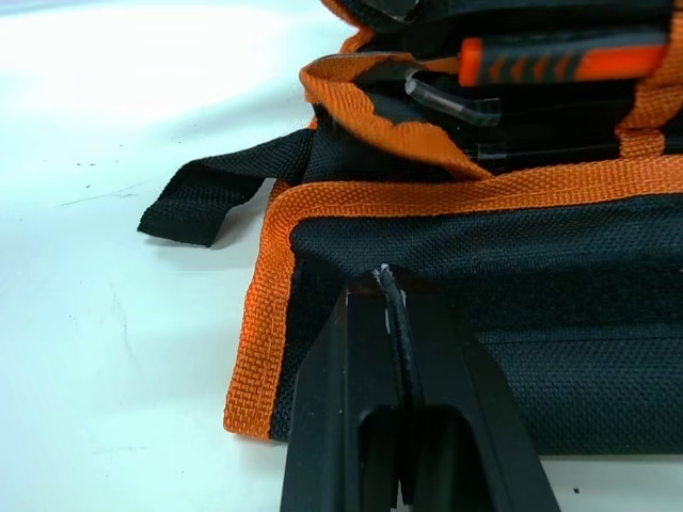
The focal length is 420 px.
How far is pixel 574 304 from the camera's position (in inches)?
3.62

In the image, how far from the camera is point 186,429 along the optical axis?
0.301 feet

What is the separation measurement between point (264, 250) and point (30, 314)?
0.068 meters

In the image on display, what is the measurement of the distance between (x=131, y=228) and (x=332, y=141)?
0.225 ft

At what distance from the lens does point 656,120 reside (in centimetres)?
10.1

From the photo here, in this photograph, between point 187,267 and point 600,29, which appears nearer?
point 600,29

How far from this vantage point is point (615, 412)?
0.080 metres

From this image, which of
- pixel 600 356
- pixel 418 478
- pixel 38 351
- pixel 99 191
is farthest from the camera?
pixel 99 191

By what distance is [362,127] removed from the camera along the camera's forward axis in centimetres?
10.1

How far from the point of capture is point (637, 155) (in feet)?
0.344

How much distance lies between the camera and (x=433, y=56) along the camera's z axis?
0.339 feet

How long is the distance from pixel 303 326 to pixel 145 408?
0.041 m

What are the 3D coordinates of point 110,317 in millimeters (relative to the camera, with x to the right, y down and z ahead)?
(-62, 17, 112)

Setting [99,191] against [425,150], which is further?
[99,191]

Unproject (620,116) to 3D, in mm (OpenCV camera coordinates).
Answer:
(69, -34, 103)

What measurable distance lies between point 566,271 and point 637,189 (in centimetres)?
2.9

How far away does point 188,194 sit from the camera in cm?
12.2

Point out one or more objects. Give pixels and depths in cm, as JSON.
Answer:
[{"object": "black strap", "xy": [204, 200], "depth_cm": 12.2}]
